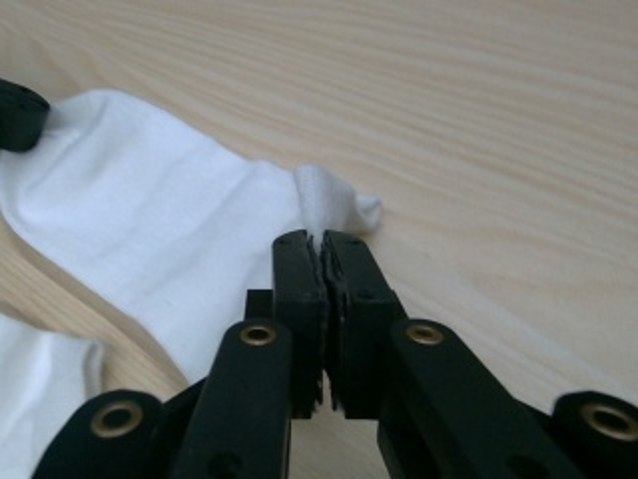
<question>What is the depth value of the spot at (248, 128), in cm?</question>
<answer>Approximately 19.6 cm.</answer>
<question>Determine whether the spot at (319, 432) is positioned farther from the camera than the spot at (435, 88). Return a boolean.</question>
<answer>false</answer>
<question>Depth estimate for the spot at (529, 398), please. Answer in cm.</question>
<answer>I'd say 13.4 cm.</answer>
